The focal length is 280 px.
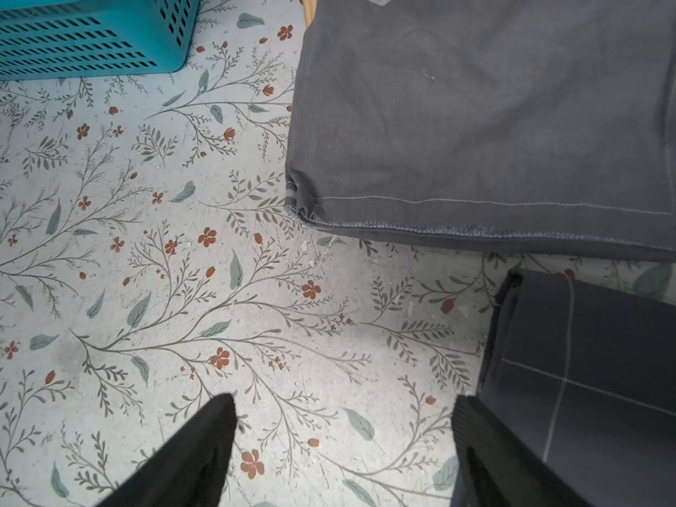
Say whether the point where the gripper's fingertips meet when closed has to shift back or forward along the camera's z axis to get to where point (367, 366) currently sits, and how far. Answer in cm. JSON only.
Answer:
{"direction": "forward", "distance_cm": 11.2}

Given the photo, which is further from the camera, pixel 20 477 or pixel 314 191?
pixel 20 477

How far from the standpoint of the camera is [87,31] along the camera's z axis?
0.251 metres

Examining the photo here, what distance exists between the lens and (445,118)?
8.26 inches

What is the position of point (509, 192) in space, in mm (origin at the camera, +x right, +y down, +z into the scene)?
(121, -40, 195)

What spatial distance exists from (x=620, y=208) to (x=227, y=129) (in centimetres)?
31.6

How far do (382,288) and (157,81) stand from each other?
0.318m

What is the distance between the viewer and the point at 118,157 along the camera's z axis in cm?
30.3

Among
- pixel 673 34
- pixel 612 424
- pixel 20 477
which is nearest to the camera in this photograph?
pixel 612 424

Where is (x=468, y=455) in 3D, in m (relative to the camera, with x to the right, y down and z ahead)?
(0.040, 0.057, 0.086)

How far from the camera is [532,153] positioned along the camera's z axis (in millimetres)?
191

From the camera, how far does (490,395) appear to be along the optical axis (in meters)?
0.168

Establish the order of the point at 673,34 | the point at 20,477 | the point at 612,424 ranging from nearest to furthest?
1. the point at 612,424
2. the point at 673,34
3. the point at 20,477

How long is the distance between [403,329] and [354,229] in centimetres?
7.7

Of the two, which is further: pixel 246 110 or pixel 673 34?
pixel 246 110

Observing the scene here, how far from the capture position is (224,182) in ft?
0.874

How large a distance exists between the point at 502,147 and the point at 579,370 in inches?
5.51

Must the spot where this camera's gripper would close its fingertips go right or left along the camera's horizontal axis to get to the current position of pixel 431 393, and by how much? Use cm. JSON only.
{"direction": "right", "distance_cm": 6.1}

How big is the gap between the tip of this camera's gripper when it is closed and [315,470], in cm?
14.2

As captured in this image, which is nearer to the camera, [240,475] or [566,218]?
[566,218]

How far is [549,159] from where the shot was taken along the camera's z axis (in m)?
0.188

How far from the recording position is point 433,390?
0.195 meters

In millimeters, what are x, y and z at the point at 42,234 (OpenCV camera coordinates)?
(-302, -18, 302)

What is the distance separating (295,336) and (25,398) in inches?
10.12

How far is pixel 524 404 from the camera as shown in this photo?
0.530 feet

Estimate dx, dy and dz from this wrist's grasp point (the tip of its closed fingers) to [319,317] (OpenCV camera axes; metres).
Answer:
(-0.018, -0.004, 0.126)

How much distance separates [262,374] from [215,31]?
0.330 metres
